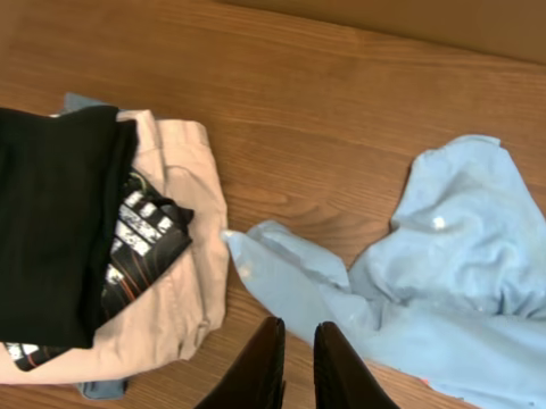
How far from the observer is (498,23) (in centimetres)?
41.3

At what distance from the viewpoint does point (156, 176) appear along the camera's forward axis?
1.330 ft

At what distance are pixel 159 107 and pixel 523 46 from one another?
0.47 m

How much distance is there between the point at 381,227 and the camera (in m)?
0.43

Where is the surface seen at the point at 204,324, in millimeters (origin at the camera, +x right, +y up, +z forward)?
(-71, -126, 392)

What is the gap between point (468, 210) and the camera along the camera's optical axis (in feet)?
1.33

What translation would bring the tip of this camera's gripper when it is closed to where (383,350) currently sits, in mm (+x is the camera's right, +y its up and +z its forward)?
(107, -115, 273)

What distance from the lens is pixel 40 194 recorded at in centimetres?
35.3

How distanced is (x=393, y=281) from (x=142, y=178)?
0.29 metres

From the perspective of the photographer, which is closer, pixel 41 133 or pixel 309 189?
pixel 41 133

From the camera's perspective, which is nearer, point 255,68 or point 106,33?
point 255,68

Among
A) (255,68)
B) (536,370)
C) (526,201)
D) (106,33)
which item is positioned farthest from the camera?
(106,33)

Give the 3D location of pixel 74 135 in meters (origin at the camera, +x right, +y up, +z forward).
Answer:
(-0.190, 0.066, 0.370)

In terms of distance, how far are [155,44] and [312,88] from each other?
0.781 ft

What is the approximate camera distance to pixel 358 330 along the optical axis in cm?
37.6

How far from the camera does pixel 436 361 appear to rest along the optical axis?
0.36m

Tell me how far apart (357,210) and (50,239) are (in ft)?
1.03

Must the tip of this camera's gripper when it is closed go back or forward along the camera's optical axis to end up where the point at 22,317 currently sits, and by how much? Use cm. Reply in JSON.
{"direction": "forward", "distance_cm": 21.8}

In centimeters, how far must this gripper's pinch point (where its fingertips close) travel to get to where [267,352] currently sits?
2.3

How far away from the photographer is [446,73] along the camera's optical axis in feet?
1.52

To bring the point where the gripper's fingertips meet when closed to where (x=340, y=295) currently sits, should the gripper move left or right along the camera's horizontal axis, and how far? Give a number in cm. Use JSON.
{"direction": "right", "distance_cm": 6.6}

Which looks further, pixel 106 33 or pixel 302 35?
pixel 106 33

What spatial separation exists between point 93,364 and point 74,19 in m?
0.49

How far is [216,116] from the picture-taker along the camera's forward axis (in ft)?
1.63

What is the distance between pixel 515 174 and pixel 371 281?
212 mm

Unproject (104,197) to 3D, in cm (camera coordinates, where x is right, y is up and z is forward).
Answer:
(-15.7, 0.7, 35.7)

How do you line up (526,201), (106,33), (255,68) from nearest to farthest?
(526,201)
(255,68)
(106,33)
